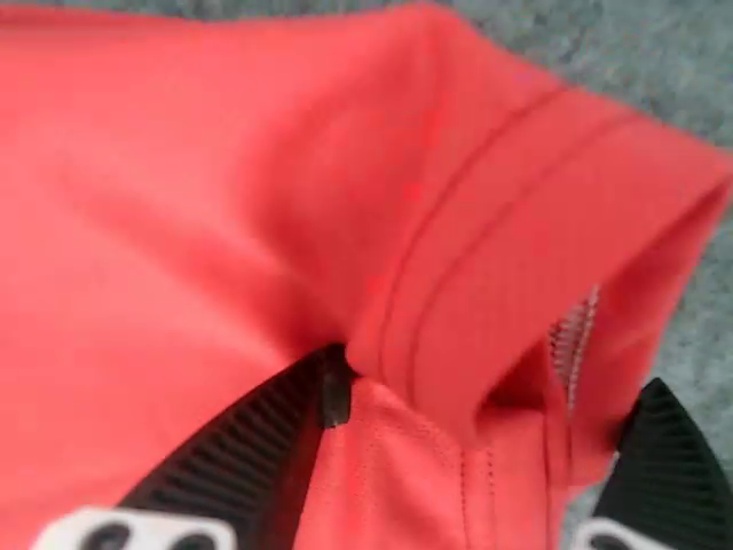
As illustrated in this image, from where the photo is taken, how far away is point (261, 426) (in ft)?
0.32

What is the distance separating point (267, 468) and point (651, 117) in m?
0.09

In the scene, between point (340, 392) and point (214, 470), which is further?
point (340, 392)

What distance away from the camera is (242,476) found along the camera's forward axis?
8.8 cm

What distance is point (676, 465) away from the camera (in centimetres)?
8.6

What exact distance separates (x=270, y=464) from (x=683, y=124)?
0.10 m

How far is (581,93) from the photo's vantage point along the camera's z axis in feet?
0.31

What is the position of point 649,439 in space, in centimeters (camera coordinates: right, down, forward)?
(4.8, 2.9, 9.2)

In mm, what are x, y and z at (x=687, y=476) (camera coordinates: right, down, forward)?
(50, 32, 83)

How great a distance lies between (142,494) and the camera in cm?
8.1

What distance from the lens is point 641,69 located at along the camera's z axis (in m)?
0.09

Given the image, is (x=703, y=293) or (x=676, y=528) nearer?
(x=676, y=528)

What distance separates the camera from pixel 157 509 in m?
0.08

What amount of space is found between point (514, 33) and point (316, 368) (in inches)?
3.11

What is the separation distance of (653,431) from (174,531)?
0.08 metres

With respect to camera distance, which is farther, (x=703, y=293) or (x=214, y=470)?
(x=703, y=293)

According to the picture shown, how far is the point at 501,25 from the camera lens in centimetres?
9.1

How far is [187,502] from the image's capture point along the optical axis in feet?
0.26

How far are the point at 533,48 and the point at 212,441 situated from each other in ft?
0.30

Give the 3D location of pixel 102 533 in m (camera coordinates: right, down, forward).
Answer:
(-0.037, 0.035, 0.070)

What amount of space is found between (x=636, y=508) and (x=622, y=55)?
0.08 meters
